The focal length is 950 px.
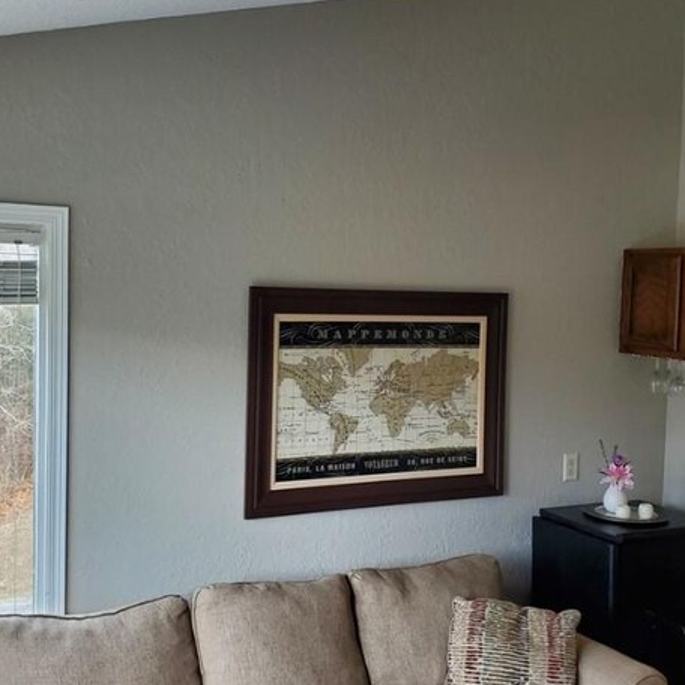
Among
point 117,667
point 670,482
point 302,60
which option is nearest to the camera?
point 117,667

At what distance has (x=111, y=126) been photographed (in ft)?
10.00

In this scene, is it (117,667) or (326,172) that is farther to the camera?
(326,172)

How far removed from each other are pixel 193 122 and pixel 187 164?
0.14m

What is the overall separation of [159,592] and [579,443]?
71.3 inches

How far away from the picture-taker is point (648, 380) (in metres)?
4.08

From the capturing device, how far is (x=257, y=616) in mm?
2999

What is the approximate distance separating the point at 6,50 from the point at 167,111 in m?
0.51

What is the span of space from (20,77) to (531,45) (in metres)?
1.93

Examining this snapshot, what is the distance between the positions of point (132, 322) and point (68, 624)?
948 millimetres

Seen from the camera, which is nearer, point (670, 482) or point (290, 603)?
point (290, 603)

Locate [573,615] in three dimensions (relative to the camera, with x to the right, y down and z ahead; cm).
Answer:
(78, 92, 318)

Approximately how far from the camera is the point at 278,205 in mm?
3313

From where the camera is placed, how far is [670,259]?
3706 mm

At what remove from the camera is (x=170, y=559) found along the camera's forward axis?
3202mm

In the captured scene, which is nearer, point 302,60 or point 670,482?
point 302,60

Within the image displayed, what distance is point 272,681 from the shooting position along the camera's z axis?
9.56ft

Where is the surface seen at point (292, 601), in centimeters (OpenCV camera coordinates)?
(-16, 84, 309)

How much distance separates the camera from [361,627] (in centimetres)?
319

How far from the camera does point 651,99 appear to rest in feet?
13.1

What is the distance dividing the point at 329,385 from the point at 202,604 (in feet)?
2.90

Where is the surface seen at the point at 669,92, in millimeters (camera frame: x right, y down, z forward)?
(1386, -1061, 4024)

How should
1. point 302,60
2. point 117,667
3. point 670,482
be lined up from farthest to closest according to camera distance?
point 670,482 → point 302,60 → point 117,667
